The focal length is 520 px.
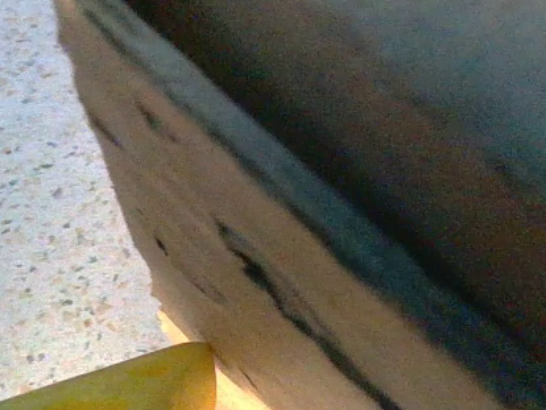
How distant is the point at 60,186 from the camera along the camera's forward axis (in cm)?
19.2

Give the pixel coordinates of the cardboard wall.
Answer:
(289, 264)

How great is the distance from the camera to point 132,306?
7.08 inches

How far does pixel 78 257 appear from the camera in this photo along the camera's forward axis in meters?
0.183

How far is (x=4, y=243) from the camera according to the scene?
0.595ft

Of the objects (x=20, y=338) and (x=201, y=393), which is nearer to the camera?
(x=201, y=393)

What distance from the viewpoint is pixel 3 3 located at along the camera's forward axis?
21.7 centimetres

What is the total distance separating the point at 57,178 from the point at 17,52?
0.059m

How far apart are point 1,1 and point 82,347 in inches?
5.76

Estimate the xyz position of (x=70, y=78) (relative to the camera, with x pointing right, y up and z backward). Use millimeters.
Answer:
(-80, 51, -209)

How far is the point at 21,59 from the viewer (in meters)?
0.208

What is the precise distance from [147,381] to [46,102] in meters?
0.158

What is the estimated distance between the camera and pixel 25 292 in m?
0.177

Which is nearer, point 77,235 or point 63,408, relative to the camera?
point 63,408

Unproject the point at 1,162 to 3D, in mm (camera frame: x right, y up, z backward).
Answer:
(-97, 15, -191)

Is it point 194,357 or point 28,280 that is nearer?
point 194,357

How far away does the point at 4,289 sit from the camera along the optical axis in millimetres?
176
